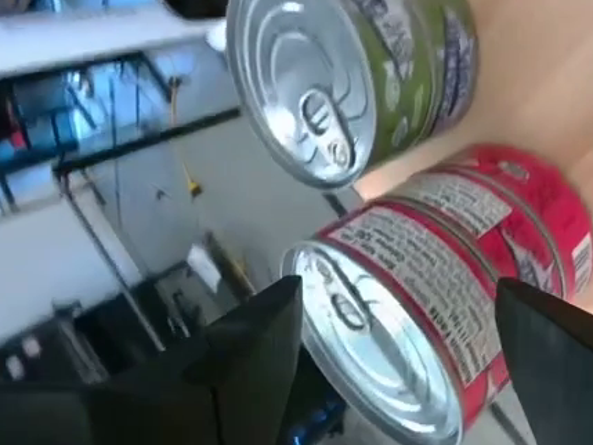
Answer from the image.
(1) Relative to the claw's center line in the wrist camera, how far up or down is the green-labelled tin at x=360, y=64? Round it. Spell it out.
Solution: up five centimetres
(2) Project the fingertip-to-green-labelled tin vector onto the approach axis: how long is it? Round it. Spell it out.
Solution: six centimetres
